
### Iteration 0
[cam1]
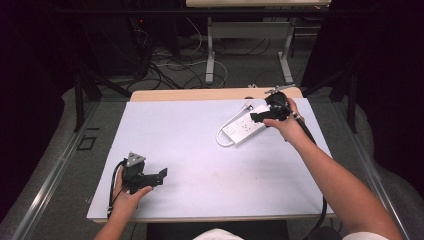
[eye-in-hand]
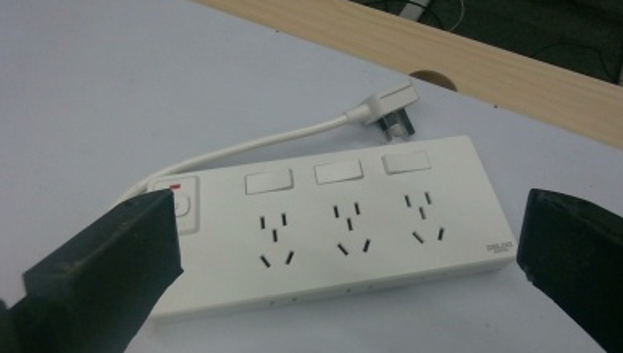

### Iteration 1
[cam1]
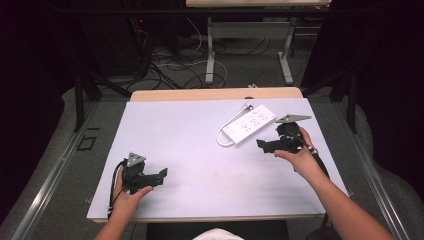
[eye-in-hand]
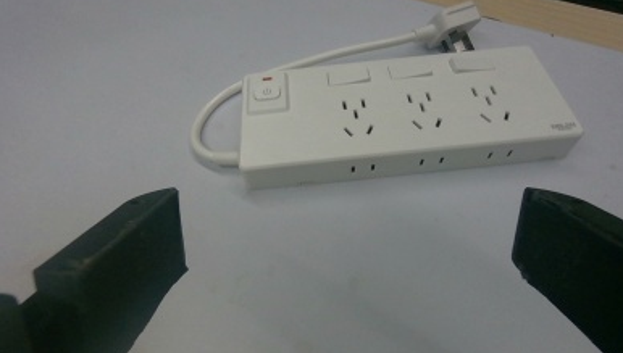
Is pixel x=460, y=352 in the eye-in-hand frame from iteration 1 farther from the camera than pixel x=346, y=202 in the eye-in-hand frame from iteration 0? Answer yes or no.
No.
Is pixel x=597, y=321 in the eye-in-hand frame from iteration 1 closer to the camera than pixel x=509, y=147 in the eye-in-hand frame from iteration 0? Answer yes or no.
Yes.
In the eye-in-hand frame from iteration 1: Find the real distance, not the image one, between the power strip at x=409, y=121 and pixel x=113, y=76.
258 mm.
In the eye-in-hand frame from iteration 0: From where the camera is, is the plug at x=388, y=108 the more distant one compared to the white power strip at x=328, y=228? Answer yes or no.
Yes.
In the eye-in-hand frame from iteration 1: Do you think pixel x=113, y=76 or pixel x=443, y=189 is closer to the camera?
Pixel x=443, y=189.
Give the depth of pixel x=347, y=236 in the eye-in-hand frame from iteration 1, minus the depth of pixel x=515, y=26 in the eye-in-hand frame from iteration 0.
-1020 mm.
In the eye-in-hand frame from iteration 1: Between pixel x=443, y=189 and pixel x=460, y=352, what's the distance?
95 mm.
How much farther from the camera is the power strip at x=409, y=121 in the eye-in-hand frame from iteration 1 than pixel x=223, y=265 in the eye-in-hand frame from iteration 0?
29 mm.
